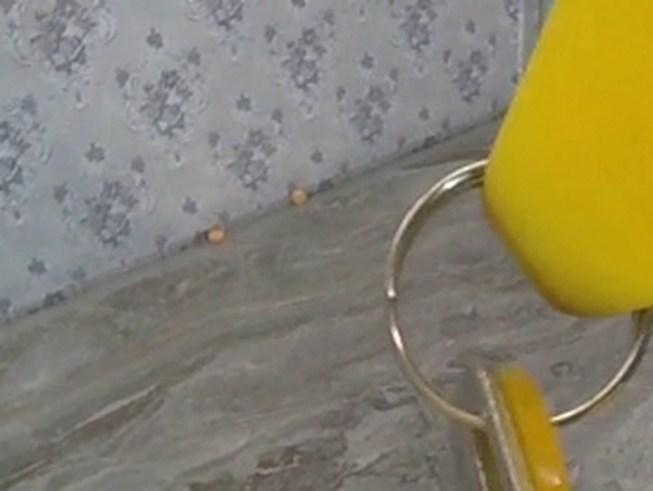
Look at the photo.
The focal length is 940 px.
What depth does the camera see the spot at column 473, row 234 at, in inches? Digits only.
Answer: 27.1
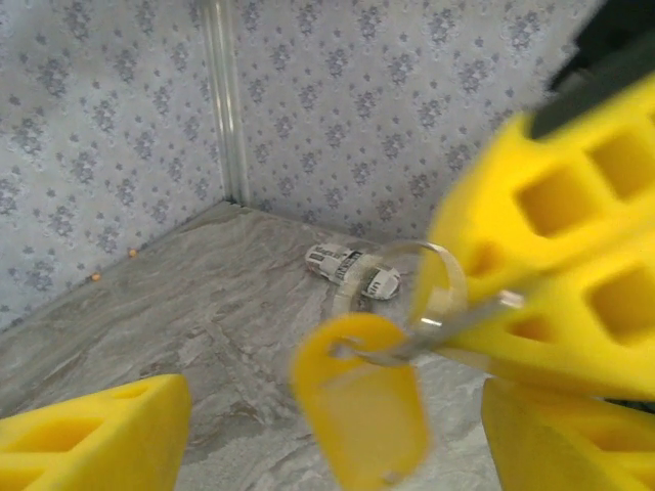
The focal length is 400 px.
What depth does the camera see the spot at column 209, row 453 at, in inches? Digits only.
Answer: 15.9
